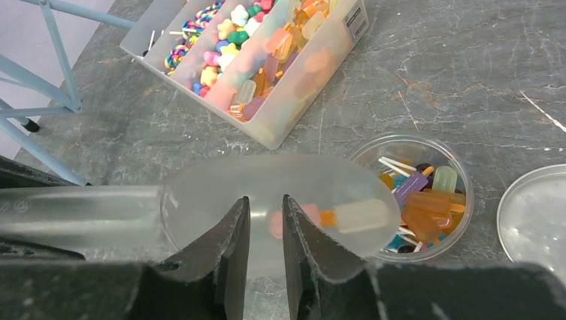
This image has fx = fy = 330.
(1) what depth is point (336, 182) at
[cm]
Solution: 17.2
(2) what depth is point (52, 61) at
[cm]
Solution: 64.1
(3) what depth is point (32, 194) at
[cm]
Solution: 12.5
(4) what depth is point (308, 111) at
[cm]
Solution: 33.1
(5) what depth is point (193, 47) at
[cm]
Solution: 36.9
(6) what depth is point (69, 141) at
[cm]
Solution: 50.7
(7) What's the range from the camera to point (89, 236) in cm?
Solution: 12.7
